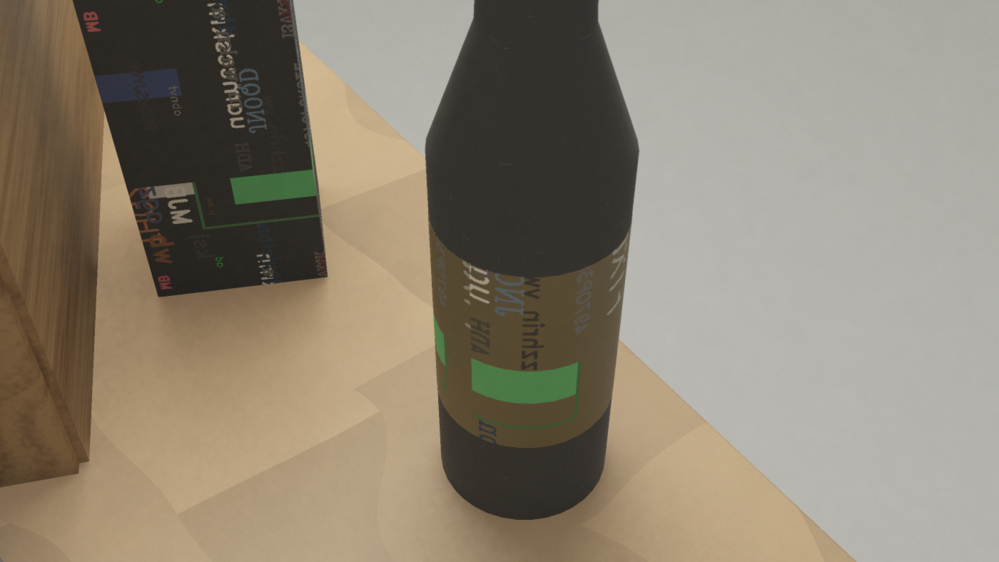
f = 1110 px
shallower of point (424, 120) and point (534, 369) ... Point (534, 369).
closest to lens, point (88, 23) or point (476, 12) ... Point (476, 12).
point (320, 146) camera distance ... 54.1 cm.
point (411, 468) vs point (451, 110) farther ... Point (411, 468).
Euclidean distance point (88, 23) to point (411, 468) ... 19.0 cm.
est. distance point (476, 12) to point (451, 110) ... 2.8 cm.
